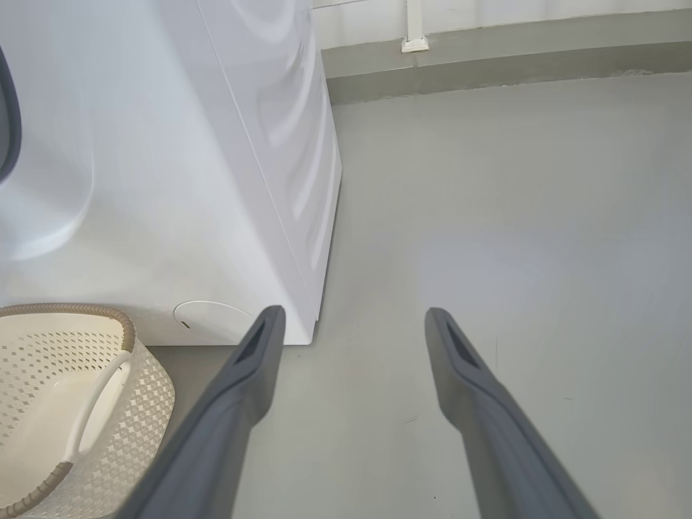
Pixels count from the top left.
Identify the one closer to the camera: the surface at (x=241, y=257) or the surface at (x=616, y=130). the surface at (x=241, y=257)
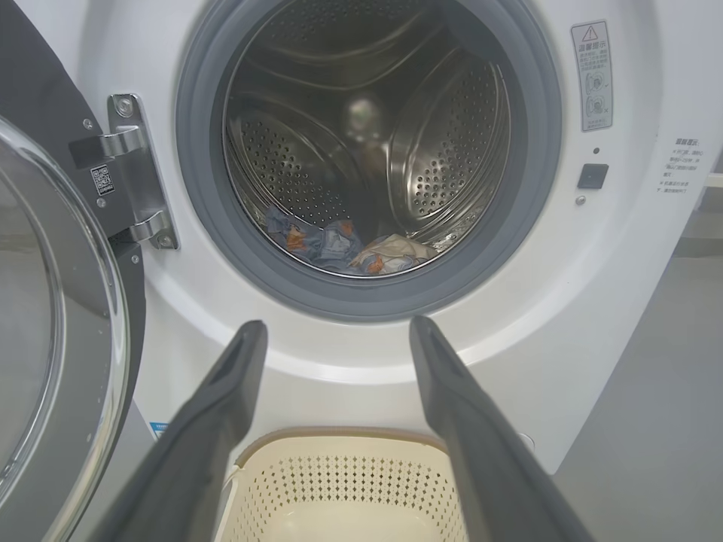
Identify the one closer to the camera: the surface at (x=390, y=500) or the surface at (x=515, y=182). the surface at (x=515, y=182)
